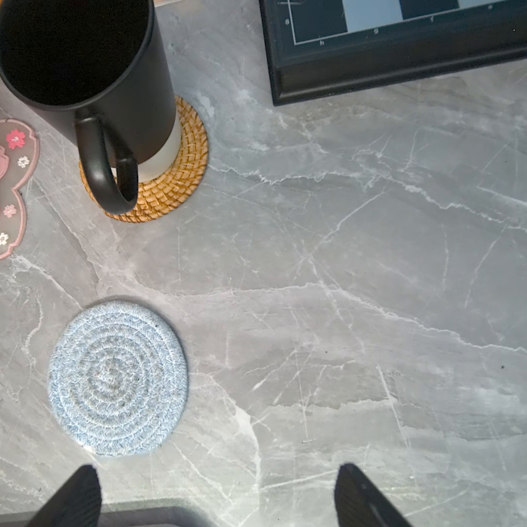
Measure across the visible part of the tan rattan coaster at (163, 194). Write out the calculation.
Actual size ≈ 9.1 cm
Edges: (138, 222), (200, 119)
Size in the image = √((200 - 138)² + (222 - 119)²) = 120 px
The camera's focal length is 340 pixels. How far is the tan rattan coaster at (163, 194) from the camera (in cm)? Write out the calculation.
Depth = focal length · actual size / size in the image = 340 · 9.1 / 120 = 25.8 cm
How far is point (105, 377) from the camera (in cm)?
24.8
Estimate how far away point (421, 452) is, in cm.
21.9
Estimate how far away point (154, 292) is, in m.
0.259
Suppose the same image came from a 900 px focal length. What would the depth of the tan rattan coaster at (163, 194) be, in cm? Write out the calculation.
Depth = focal length · actual size / size in the image = 900 · 9.1 / 120 = 68.2 cm
